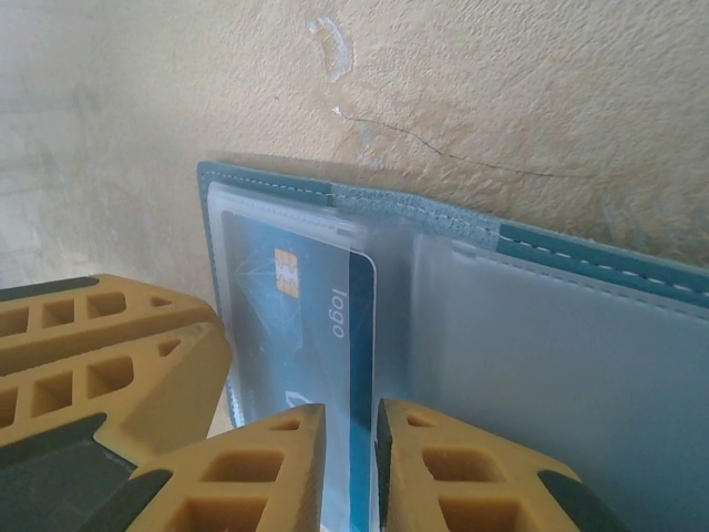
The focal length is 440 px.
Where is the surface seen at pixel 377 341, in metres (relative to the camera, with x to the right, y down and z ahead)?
(0.005, 0.016, 0.090)

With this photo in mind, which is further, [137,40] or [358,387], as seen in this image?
[137,40]

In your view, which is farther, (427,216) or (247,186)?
(247,186)

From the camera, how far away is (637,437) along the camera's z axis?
0.218ft

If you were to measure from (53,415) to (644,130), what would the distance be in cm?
12.1

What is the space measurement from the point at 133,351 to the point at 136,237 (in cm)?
10.3

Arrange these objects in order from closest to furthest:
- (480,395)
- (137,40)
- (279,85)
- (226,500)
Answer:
1. (226,500)
2. (480,395)
3. (279,85)
4. (137,40)

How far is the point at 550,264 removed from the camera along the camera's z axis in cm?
6.9

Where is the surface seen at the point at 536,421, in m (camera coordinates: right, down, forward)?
(0.033, 0.028, 0.076)

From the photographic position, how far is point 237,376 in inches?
5.48

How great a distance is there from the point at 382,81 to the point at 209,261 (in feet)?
0.307

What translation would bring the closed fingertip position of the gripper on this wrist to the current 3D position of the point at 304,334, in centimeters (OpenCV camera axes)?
(-1.2, -1.7, 1.1)

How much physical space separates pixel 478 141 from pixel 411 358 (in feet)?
0.146

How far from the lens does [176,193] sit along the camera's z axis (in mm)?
159

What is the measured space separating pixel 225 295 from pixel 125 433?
0.047 m

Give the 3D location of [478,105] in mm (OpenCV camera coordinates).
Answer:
(22, -28, 76)

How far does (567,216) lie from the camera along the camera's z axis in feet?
0.235

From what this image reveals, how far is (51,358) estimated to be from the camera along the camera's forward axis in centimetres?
11.5

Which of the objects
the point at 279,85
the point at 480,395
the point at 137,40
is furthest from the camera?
the point at 137,40

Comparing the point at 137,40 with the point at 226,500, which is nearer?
the point at 226,500

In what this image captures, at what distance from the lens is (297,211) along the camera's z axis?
97 mm

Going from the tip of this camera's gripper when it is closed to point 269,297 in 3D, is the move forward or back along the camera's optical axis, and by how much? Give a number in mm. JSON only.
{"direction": "forward", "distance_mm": 18}

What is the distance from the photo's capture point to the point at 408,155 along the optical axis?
0.089 m

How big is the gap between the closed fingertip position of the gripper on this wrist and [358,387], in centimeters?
0.7

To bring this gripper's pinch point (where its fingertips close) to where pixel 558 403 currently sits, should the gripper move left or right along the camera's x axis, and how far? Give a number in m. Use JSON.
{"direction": "right", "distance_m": 0.034}

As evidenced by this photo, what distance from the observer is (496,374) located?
7.9cm

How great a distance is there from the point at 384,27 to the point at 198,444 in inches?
3.26
